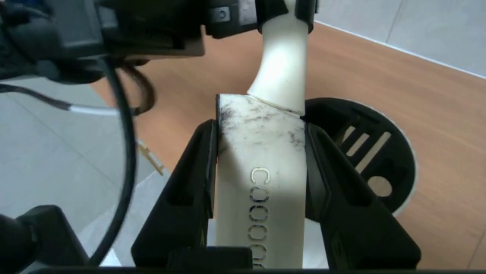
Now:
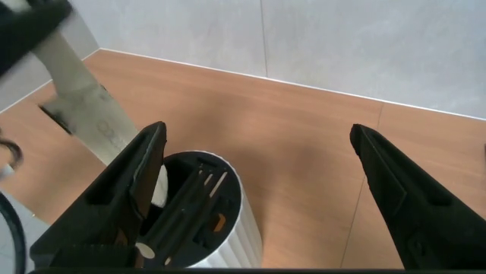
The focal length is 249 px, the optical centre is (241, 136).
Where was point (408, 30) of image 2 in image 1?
out of view
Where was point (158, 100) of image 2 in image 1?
[255, 45]
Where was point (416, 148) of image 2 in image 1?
out of view
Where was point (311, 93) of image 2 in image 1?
[444, 70]
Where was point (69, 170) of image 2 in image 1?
[164, 97]
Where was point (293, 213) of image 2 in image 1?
hidden
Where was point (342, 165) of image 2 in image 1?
[476, 162]
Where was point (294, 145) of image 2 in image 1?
[412, 125]
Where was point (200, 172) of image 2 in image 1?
[357, 123]
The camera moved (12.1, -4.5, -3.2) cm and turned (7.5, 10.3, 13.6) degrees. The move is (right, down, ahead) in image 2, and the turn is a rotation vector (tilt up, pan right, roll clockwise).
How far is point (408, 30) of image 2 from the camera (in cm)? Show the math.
In image 1: out of view, so can't triangulate
Depth ≈ 48.2 cm
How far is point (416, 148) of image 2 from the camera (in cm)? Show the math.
In image 1: out of view, so can't triangulate
Depth ≈ 53.9 cm
